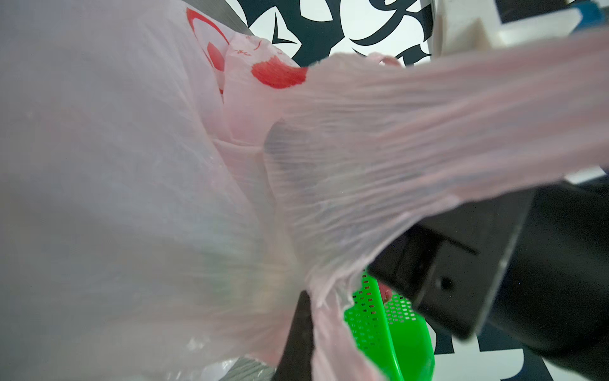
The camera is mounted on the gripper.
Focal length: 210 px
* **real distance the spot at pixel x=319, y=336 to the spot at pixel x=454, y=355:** 87.5 cm.
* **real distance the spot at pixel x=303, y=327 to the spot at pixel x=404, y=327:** 49.3 cm.
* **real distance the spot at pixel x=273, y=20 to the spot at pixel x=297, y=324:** 63.5 cm.
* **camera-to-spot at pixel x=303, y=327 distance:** 6.9 cm.
